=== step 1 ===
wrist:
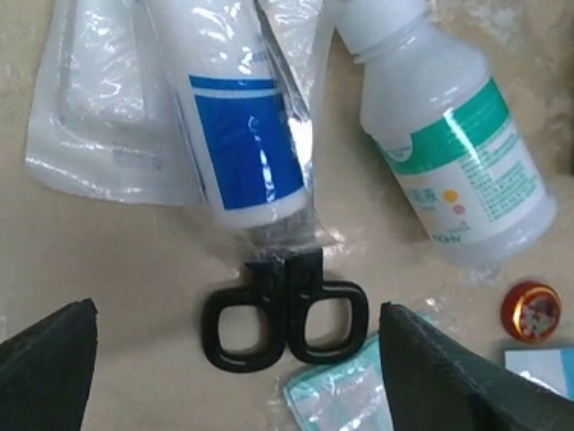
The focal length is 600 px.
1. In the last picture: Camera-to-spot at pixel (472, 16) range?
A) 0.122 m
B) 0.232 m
B
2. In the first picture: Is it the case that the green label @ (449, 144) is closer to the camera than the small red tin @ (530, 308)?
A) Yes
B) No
A
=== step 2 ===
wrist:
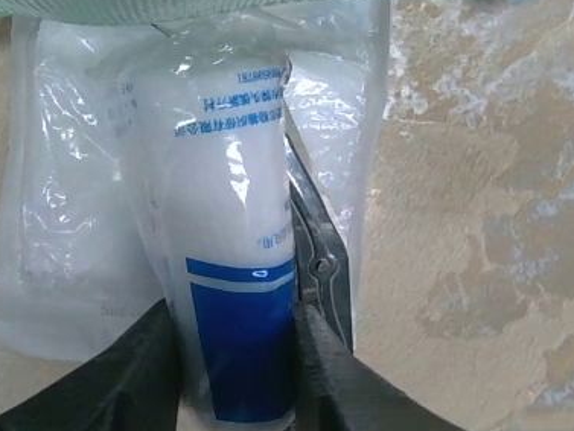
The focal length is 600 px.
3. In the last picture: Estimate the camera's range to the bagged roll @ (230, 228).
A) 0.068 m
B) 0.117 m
B
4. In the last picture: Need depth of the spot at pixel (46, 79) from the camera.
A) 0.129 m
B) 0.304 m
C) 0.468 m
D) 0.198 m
A
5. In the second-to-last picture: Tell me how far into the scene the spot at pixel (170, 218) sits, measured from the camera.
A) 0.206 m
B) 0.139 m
A
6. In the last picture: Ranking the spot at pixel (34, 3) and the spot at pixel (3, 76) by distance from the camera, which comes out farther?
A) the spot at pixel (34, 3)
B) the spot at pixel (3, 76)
B
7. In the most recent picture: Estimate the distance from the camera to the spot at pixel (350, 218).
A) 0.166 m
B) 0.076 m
A
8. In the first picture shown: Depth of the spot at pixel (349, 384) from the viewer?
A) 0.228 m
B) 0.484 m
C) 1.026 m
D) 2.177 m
A
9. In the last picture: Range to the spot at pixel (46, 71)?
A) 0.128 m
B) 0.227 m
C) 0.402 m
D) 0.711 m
A
